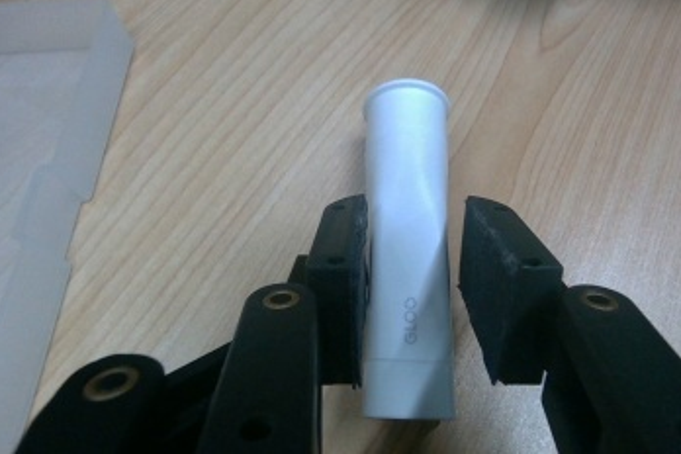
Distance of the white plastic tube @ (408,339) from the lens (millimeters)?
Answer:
81 millimeters
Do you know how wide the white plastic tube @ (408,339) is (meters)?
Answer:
0.016 meters
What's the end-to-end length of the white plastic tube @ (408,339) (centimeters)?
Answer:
7.4 centimeters
